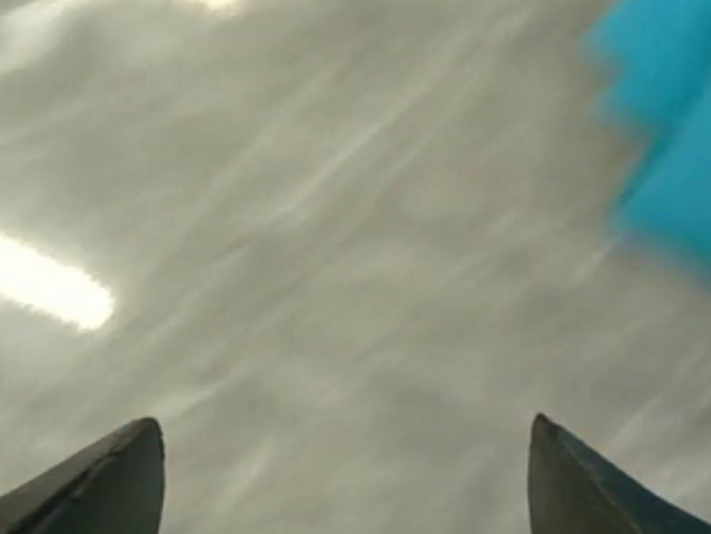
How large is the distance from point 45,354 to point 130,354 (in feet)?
0.079

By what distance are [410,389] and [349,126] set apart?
0.071m

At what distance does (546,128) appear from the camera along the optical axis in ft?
0.728

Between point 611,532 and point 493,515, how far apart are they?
0.153m

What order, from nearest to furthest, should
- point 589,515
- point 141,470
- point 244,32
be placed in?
point 589,515 < point 141,470 < point 244,32

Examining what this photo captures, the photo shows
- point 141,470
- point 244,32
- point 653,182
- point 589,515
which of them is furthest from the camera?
point 244,32

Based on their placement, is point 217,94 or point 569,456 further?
point 217,94

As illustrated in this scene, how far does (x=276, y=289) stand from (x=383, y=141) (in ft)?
0.157

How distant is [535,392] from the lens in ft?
0.769

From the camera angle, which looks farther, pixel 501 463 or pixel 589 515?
pixel 501 463

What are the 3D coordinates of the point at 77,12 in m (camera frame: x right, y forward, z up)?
(-0.070, 0.227, 0.064)

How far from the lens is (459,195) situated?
22.7cm

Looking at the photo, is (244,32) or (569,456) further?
(244,32)

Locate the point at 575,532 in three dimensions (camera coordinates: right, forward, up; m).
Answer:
(0.029, 0.111, -0.034)

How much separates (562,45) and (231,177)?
89 millimetres

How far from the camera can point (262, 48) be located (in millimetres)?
224

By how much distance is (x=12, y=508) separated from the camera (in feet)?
0.335

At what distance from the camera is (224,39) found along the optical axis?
0.225 meters

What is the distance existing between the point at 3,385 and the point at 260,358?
0.074 m

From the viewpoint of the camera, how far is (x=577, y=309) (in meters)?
0.229

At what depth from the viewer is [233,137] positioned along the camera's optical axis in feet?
0.752

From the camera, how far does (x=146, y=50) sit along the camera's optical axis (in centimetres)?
22.7

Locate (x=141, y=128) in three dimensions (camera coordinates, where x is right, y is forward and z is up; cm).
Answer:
(-5.5, 23.1, 3.5)
